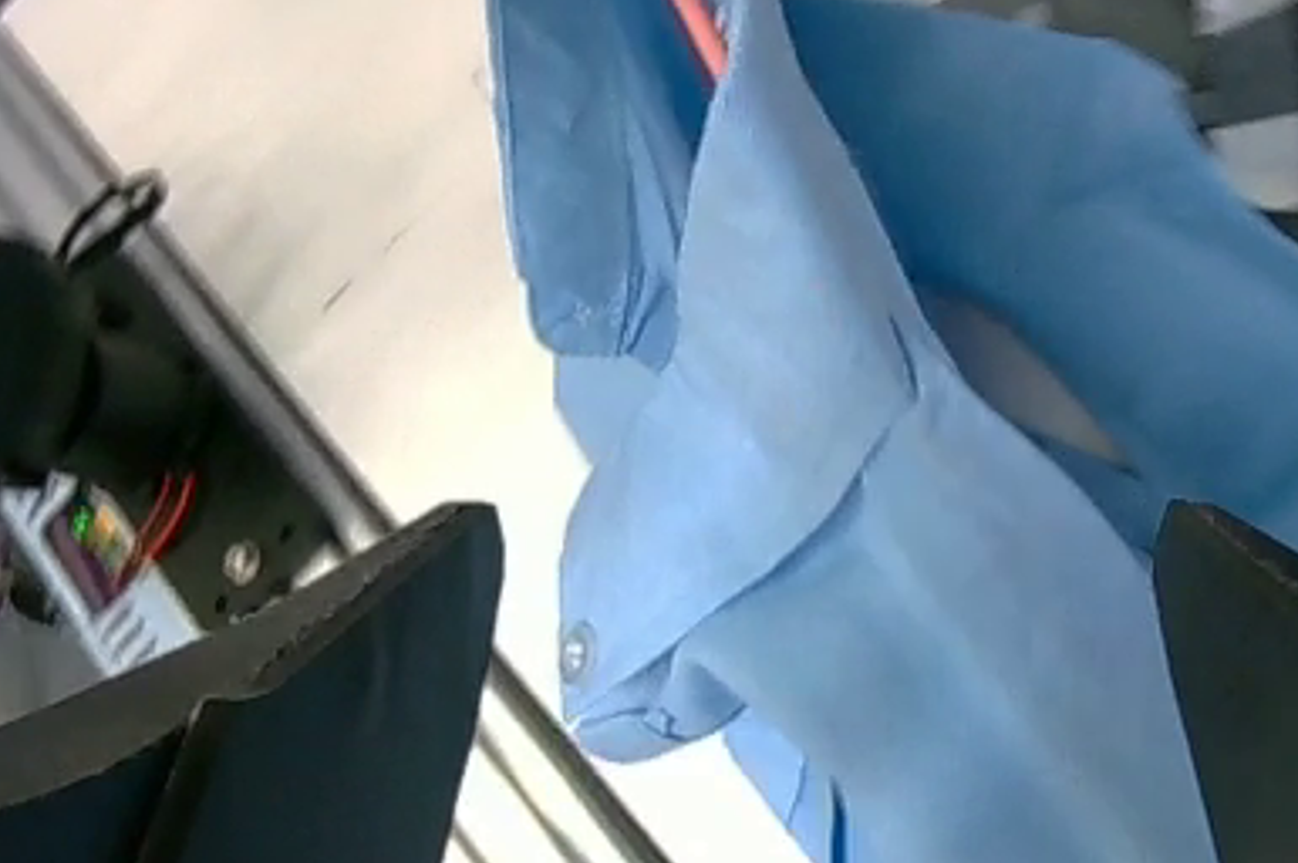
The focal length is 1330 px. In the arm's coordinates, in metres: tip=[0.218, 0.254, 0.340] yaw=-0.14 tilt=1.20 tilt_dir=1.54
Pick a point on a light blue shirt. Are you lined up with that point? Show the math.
Light blue shirt: at (827, 564)
Spot straight below the gripper: (1100, 703)
Error right in the picture ≈ -0.015 m
Error up in the picture ≈ 0.005 m
Picture right, in the arm's axes = (cos(yaw), sin(yaw)) = (cos(-0.14), sin(-0.14)) = (0.990, -0.140)
Picture up, in the arm's axes = (-sin(yaw), cos(yaw)) = (0.140, 0.990)
Move = error right × picture right + error up × picture up = -0.015 × (0.990, -0.140) + 0.005 × (0.140, 0.990) = (-0.014, 0.007) m
Goal = tip + move = (0.218, 0.254) + (-0.014, 0.007) = (0.204, 0.261) m
Distance to move = √((-0.014)² + 0.007²) = 0.016 m
Lined up (within 0.02 m)? 0.016 < 0.02, so yes
